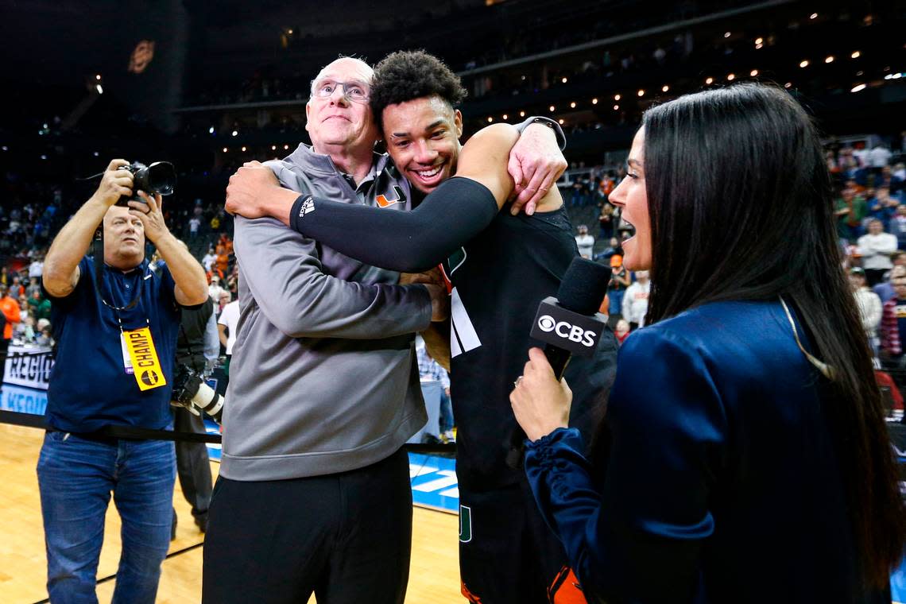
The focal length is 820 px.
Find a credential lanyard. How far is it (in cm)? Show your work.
Pixel: (134, 338)
Edge pixels: (96, 255), (154, 388)
Apparent span = sqrt((154 - 96)^2 + (388 - 255)^2) = 145 px
Actual span ≈ 40.1 cm
Distance from the camera = focal length * actual span / apparent span = 820 * 40.1 / 145 = 226.8 cm
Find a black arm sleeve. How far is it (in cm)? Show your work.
Pixel: (400, 228)
Edge pixels: (292, 228), (492, 219)
Apparent span = sqrt((492 - 292)^2 + (228 - 219)^2) = 200 px
Actual span ≈ 34.6 cm
Distance from the camera = focal length * actual span / apparent span = 820 * 34.6 / 200 = 141.9 cm
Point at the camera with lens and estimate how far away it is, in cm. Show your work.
Pixel: (195, 393)
Edge pixels: (175, 375), (221, 416)
Apparent span = sqrt((221 - 175)^2 + (416 - 375)^2) = 62 px
Actual span ≈ 20.2 cm
Distance from the camera = focal length * actual span / apparent span = 820 * 20.2 / 62 = 267.2 cm
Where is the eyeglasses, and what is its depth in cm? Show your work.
Pixel: (347, 88)
Edge pixels: (311, 87), (368, 91)
Apparent span = sqrt((368 - 311)^2 + (91 - 87)^2) = 57 px
Actual span ≈ 11.7 cm
Distance from the camera = focal length * actual span / apparent span = 820 * 11.7 / 57 = 168.3 cm
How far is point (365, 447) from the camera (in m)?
1.53
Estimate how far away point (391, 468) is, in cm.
160.7
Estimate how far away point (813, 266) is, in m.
1.12
